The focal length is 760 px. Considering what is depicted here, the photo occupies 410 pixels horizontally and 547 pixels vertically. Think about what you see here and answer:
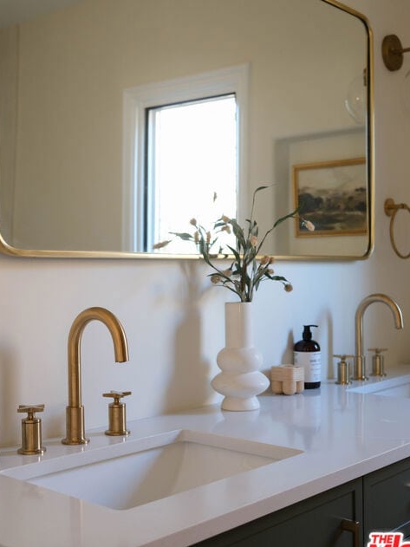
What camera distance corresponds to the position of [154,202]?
1749 millimetres

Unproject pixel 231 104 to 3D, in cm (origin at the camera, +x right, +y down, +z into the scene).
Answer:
(7, -44, 196)

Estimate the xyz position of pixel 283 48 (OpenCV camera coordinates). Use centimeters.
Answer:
(22, -64, 216)

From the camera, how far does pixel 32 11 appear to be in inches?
57.4

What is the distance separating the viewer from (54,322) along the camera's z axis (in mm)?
1524

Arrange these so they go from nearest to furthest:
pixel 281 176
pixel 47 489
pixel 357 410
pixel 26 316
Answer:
pixel 47 489 < pixel 26 316 < pixel 357 410 < pixel 281 176

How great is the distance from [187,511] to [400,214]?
1915 millimetres

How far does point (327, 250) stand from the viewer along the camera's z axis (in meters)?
2.33

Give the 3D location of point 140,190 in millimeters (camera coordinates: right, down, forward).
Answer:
(-144, -187, 1707)

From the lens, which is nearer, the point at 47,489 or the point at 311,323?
the point at 47,489

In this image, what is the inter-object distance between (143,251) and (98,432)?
0.41 metres

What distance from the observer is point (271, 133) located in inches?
83.3

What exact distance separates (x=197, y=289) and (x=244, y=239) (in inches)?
7.5

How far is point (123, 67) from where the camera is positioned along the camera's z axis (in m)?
1.67

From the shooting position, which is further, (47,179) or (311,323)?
(311,323)

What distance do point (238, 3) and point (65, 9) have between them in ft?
2.04

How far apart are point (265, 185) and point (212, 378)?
21.5 inches

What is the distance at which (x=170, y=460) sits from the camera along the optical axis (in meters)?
1.59

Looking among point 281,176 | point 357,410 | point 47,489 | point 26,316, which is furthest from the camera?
point 281,176

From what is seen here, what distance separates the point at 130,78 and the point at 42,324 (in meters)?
0.59

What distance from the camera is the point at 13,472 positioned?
130 cm

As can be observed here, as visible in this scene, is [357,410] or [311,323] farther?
[311,323]

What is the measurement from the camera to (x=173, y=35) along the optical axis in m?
1.80
